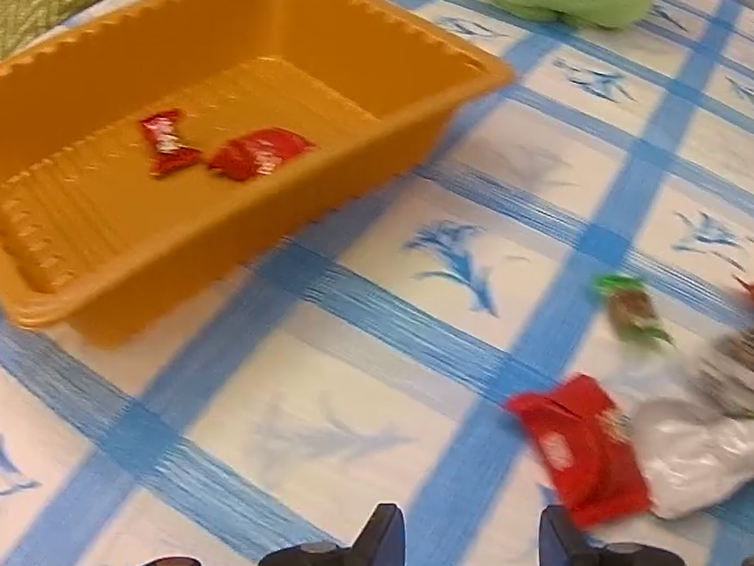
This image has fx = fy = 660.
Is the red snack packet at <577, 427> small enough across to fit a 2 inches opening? Yep.
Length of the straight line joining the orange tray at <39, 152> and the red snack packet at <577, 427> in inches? 13.3
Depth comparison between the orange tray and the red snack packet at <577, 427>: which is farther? orange tray
